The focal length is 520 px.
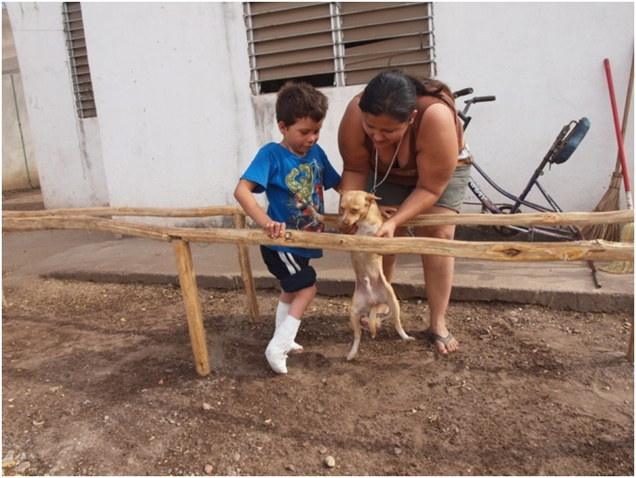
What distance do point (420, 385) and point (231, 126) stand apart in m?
3.63

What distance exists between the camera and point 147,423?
2.51 metres

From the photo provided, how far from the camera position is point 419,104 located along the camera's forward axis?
8.10ft

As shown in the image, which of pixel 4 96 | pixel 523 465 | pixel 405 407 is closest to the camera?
pixel 523 465

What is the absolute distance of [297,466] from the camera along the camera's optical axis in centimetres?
215

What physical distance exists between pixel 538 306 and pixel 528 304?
0.07m

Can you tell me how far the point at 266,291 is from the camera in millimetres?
4219

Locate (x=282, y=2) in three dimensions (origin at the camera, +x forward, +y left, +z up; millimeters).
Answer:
(4941, 343, 2269)

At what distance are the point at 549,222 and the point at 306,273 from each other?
1258mm

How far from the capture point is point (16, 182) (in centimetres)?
1185

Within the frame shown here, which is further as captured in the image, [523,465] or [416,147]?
[416,147]

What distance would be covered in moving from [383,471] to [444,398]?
0.59 metres

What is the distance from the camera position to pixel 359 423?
239 centimetres

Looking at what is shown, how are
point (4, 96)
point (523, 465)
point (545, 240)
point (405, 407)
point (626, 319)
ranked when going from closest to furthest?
1. point (523, 465)
2. point (405, 407)
3. point (626, 319)
4. point (545, 240)
5. point (4, 96)

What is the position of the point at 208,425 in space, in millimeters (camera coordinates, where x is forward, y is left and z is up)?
(2455, 519, -887)

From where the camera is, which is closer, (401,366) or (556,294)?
(401,366)

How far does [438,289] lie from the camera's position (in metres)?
2.94

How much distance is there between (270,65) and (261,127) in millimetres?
612

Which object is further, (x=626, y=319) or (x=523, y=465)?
(x=626, y=319)

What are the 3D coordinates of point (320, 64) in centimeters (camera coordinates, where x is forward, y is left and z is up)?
(499, -3, 168)

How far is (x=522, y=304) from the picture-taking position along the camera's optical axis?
3.55 metres

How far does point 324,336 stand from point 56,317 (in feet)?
7.37

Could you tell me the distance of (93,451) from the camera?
2340 millimetres
